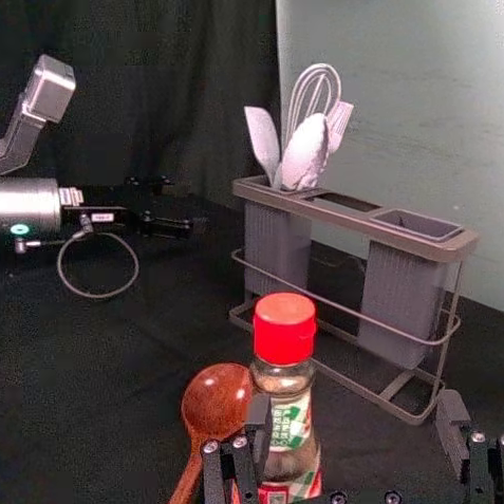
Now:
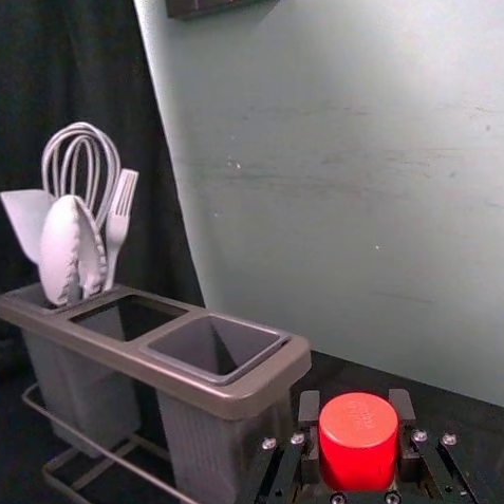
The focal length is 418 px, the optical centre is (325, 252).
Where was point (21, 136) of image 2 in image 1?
[162, 66]
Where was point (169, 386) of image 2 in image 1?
[394, 241]
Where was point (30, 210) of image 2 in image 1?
[259, 123]
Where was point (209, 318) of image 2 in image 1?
[397, 212]
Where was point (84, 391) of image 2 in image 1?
[289, 254]
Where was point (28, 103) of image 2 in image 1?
[171, 36]
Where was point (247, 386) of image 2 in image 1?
[451, 245]
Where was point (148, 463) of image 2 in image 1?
hidden
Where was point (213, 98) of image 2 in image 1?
[327, 54]
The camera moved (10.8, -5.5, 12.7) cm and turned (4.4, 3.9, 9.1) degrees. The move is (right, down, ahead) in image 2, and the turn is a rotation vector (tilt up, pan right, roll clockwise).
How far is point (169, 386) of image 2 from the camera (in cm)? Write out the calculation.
In image 1: (394, 241)
Lens distortion: small
Corrected for the turn = (394, 241) rotated by (-4.4, -3.9, -9.1) degrees = (365, 265)
Parallax in x = 365 - 169 = 196 px
Pixels from centre = 365 - 325 = 40 px
Depth = (focal length * move right - pixels from centre * move ahead) / parallax = (418 * 10.8 - 40 * 12.7) / 196 = (4514.4 - 508) / 196 = 4006.4 / 196 = 20.4 cm
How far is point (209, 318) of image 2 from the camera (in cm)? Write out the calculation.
In image 1: (397, 212)
Lens distortion: small
Corrected for the turn = (397, 212) rotated by (-4.4, -3.9, -9.1) degrees = (363, 236)
Parallax in x = 363 - 209 = 154 px
Pixels from centre = 363 - 325 = 38 px
Depth = (focal length * move right - pixels from centre * move ahead) / parallax = (418 * 10.8 - 38 * 12.7) / 154 = (4514.4 - 482.6) / 154 = 4031.8 / 154 = 26.2 cm
